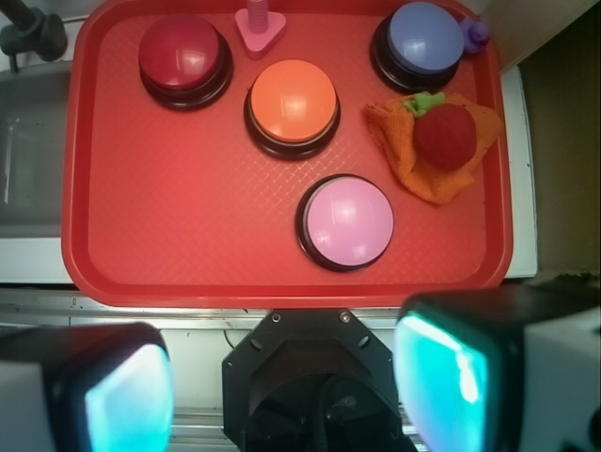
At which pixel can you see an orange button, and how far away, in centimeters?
(293, 105), 25.6 centimeters

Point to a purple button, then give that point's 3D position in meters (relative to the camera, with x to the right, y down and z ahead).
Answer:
(423, 42), at (0.124, -0.168, 0.266)

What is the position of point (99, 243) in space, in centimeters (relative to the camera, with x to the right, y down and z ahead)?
(-17.4, 1.2, 28.3)

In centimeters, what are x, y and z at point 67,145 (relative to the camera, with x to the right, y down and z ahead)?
(-19.9, -7.7, 26.9)

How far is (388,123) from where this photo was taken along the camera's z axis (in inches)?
10.15

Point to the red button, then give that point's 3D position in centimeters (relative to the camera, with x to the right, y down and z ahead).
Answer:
(183, 56), at (-8.7, -14.7, 25.6)

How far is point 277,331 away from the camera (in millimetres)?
269

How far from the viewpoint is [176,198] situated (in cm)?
28.8

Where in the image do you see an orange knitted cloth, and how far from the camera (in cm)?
(419, 165), 26.9 cm

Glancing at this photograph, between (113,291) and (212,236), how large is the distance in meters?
0.100

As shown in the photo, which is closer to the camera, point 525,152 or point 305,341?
point 305,341

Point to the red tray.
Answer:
(189, 245)

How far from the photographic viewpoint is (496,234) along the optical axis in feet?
0.934

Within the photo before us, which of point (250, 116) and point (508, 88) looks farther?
point (508, 88)

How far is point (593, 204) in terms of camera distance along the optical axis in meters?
0.239

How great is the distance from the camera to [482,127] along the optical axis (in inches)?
10.61

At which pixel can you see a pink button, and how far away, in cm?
(348, 221), 25.7 cm

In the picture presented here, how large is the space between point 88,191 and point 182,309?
14.1 cm

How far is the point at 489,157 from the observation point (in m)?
0.290

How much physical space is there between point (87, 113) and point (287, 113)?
0.629 ft

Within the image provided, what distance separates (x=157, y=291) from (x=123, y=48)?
241 millimetres

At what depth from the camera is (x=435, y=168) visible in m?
0.259
